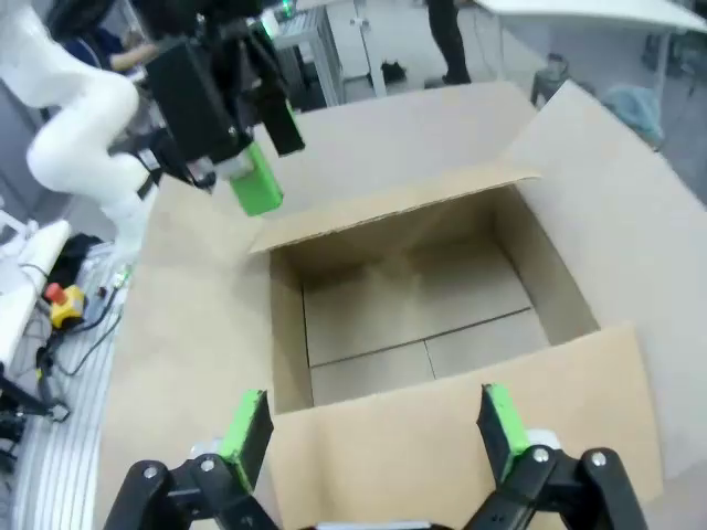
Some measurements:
From where this photo was taken, how far away is the button at (61, 298)?
Options: 27.6 in | 104.5 in | 43.0 in | 67.0 in
27.6 in
Checking: how far is the spot at (95, 214) from my camera right now?
Options: 92.8 in | 370.4 in | 740.0 in | 185.4 in
92.8 in
Compute the depth of the spot at (373, 138) in camera coordinates.
Options: 10.6 in | 6.8 in | 26.1 in | 16.7 in
26.1 in
Could you estimate how far the spot at (500, 107) is from the camera?
Options: 119.8 in | 25.8 in | 55.6 in
25.8 in
Camera-to-spot at (283, 290) range?
Options: 104.9 in | 15.7 in | 55.7 in | 29.6 in
15.7 in
